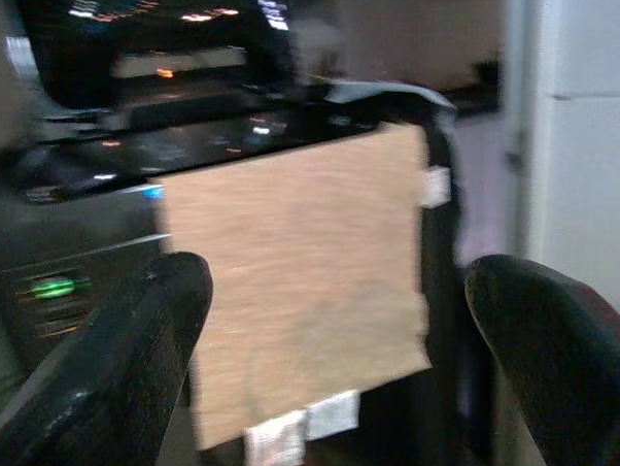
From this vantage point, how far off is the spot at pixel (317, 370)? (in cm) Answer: 47.0
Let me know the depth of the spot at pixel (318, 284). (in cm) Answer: 44.1
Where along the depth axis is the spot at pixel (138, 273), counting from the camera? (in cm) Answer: 8.2
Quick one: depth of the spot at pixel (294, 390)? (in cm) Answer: 46.6
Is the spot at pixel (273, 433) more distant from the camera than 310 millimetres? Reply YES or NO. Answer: YES.
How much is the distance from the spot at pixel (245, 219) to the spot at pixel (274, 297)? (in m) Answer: 0.087
